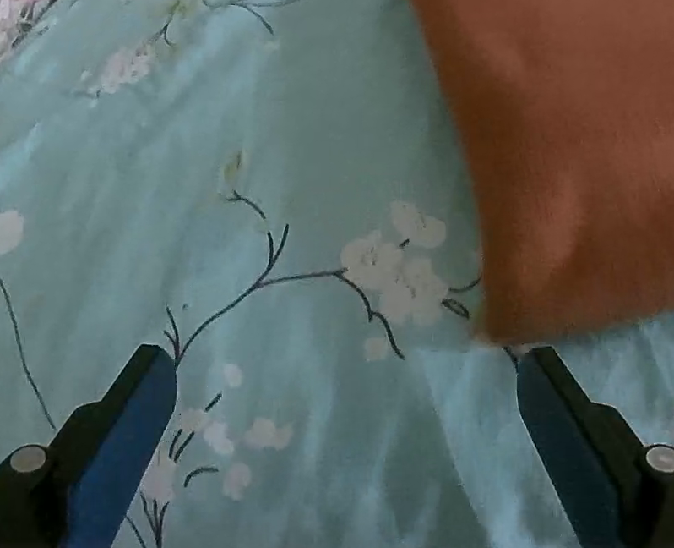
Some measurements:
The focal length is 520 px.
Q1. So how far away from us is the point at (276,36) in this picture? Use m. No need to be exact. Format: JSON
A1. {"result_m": 0.29}

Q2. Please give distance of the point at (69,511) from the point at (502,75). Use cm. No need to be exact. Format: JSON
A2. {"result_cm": 20}

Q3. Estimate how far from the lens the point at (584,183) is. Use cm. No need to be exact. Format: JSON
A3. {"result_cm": 16}

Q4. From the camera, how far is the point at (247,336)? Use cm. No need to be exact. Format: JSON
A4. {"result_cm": 20}

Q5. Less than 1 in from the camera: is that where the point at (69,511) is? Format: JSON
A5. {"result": false}

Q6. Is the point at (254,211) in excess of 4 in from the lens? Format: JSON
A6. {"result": true}

